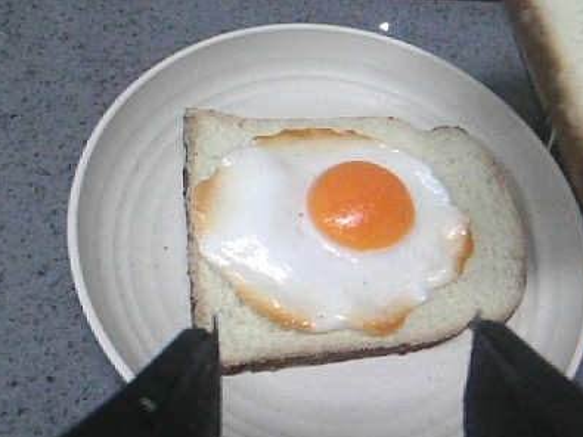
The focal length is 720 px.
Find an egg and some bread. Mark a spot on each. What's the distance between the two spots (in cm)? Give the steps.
Egg: at (328, 226), depth ≈ 27.0 cm
Bread: at (489, 290), depth ≈ 28.0 cm
Offset in the image plane ≈ 6.7 cm
Depth offset = 28.0 - 27.0 = 1.0 cm
Total distance = sqrt(offset in the image plane^2 + depth offset^2) = sqrt(6.7^2 + 1.0^2) = 6.8 cm
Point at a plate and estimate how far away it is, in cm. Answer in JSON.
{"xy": [374, 425], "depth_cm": 25.4}
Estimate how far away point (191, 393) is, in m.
0.099
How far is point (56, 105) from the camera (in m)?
0.305
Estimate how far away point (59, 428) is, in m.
0.238
